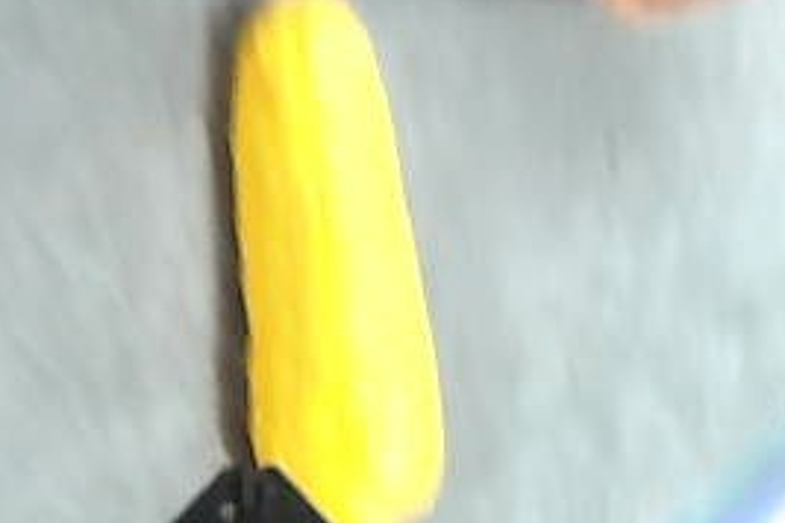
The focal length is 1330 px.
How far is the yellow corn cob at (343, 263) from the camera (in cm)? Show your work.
Actual size ≈ 4.1 cm
Edge pixels: (242, 271), (415, 259)
Size in the image = √((415 - 242)² + (271 - 259)²) = 173 px
Distance = focal length · actual size / size in the image = 1330 · 4.1 / 173 = 31.5 cm
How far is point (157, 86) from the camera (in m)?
0.313
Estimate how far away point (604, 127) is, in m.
0.459
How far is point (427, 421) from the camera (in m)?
0.304
